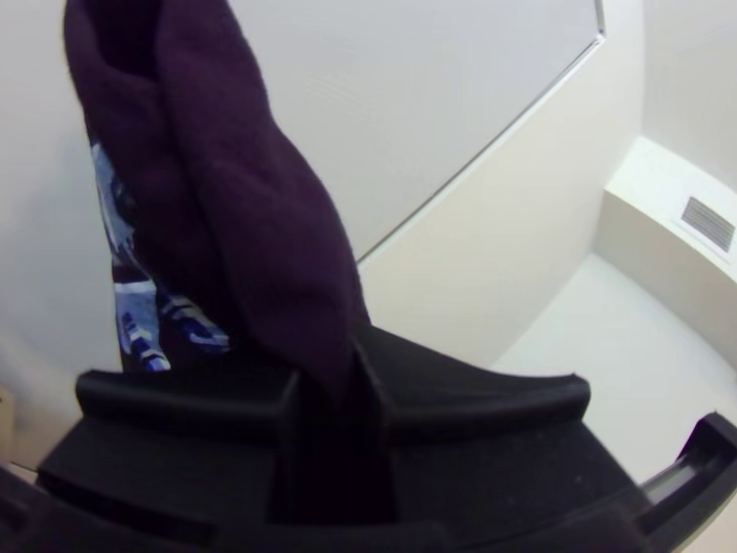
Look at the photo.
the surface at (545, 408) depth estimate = 4.3 cm
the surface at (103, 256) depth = 30.2 cm
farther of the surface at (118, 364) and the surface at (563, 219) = The surface at (563, 219)
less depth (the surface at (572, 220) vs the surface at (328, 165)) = The surface at (328, 165)
